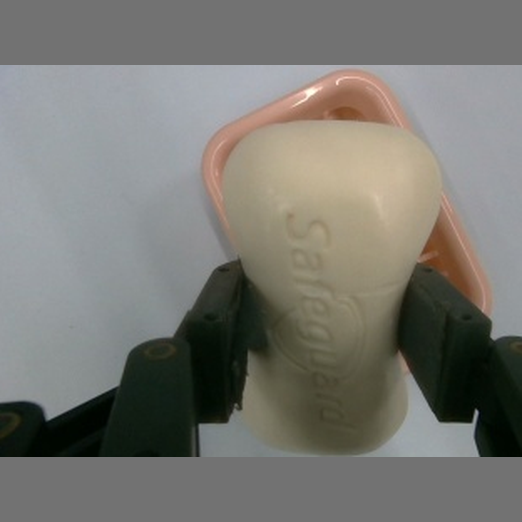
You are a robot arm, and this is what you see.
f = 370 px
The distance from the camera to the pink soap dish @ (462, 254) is 13.6 centimetres.
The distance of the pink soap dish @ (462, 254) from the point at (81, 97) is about 18.7 centimetres.
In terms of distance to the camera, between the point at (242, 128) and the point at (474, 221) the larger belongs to the point at (474, 221).
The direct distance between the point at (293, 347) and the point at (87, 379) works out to 13.8 centimetres.
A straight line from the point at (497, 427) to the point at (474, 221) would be 13.1 centimetres long.
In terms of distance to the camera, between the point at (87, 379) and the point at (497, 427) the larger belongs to the point at (87, 379).
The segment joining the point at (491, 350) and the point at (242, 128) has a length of 11.4 centimetres.
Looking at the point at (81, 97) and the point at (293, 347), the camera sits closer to the point at (293, 347).
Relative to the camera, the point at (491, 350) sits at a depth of 6.5 centimetres.
